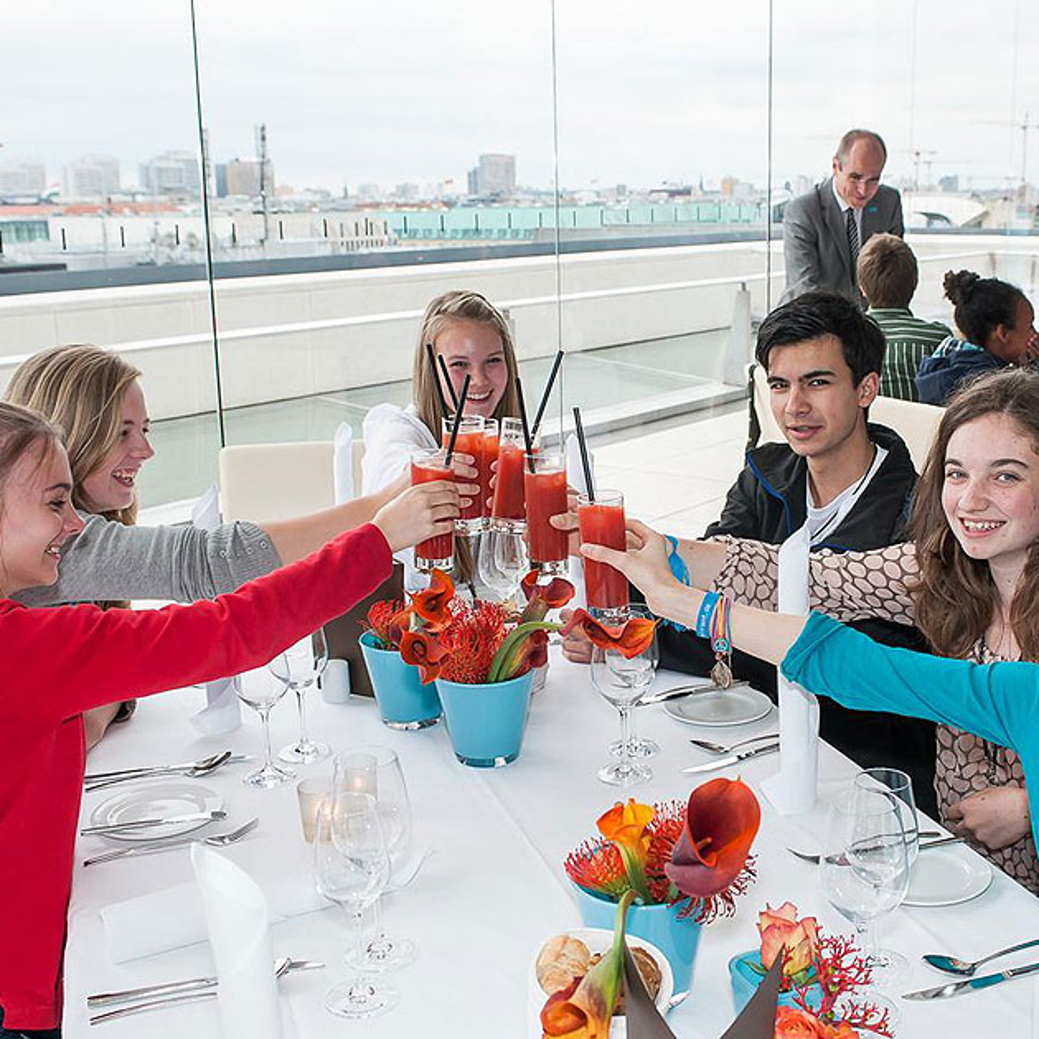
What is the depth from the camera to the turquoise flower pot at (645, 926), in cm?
118.1
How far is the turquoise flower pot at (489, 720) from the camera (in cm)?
172.2
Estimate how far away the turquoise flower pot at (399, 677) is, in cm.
186.9
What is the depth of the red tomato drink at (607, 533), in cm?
188.4
